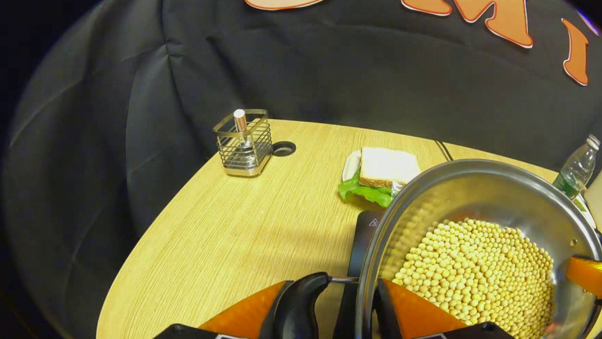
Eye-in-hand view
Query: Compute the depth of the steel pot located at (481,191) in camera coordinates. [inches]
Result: 6 inches
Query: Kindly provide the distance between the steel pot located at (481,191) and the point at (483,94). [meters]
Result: 0.42 meters
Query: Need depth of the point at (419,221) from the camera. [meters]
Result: 0.16 meters
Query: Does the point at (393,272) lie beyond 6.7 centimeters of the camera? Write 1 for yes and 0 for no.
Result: 1
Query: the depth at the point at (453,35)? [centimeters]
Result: 31 centimeters
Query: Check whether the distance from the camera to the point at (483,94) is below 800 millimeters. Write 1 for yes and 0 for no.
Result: 1
